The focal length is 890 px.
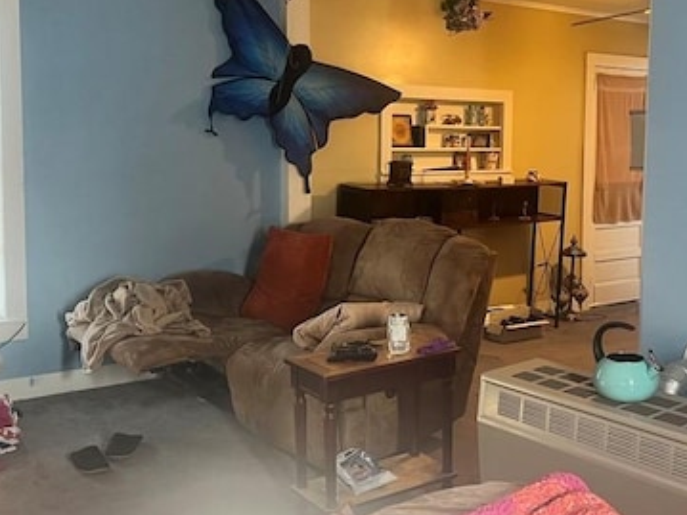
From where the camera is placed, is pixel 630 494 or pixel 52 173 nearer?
pixel 630 494

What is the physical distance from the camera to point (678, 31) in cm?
285

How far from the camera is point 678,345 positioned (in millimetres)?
2945

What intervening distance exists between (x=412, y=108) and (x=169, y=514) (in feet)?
11.0

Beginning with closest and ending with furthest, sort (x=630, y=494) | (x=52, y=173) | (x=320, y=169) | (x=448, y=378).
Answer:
(x=630, y=494), (x=448, y=378), (x=52, y=173), (x=320, y=169)

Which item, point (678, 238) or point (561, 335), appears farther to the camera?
point (561, 335)

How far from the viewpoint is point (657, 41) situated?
2.92 metres

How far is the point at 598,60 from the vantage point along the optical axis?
6592mm

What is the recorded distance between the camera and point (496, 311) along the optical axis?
6.22 metres

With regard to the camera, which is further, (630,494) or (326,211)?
(326,211)

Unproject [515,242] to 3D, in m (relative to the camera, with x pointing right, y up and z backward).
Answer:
(1.24, 0.11, -6.31)

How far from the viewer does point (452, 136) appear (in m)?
5.99

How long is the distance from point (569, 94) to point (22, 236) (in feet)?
12.9

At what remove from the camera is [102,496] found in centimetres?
348

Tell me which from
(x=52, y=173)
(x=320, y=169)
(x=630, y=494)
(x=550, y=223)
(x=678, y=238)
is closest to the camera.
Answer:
(x=630, y=494)

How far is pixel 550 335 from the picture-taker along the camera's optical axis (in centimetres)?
589

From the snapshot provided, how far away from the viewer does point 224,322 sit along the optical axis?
4.63 m

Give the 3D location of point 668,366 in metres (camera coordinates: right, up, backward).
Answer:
(1.04, -0.35, -2.79)

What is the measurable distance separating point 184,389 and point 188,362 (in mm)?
139

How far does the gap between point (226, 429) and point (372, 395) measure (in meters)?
0.94

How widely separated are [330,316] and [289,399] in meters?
0.39

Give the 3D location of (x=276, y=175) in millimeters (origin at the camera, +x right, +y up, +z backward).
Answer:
(-394, 493, -5351)

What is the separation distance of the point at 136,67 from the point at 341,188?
1442 millimetres
